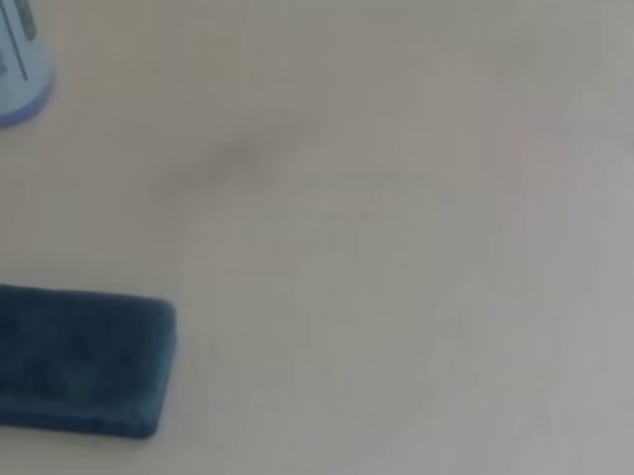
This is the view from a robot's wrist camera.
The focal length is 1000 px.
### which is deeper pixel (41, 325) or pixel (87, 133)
pixel (87, 133)

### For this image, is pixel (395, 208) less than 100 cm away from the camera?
yep

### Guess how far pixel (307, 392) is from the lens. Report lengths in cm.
40.9 cm

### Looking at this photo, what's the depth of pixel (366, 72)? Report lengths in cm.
52.4 cm

